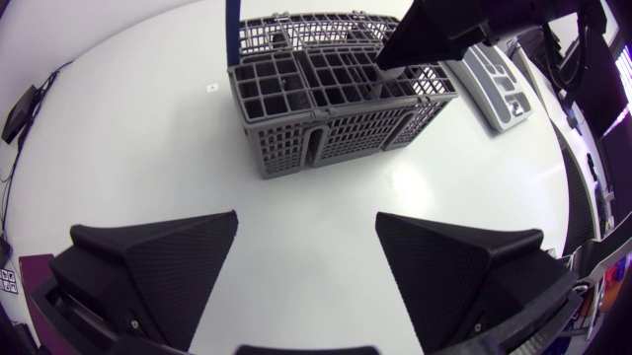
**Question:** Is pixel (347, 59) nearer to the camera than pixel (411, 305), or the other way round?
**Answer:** pixel (411, 305)

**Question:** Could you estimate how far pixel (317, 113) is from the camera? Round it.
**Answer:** 15cm

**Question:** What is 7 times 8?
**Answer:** 56

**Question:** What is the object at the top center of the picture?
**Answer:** It is a gray plastic basket with a grid top, like a dishwasher cutlery basket.

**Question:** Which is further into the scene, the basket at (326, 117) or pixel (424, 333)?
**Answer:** the basket at (326, 117)

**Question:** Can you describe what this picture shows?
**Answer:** A robot gripper's two black fingers are in the foreground over a white table, with a gray plastic grid basket and a gray tray with compartments further back.

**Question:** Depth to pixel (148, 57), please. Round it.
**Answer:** 34cm

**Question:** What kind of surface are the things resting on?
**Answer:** A smooth white tabletop

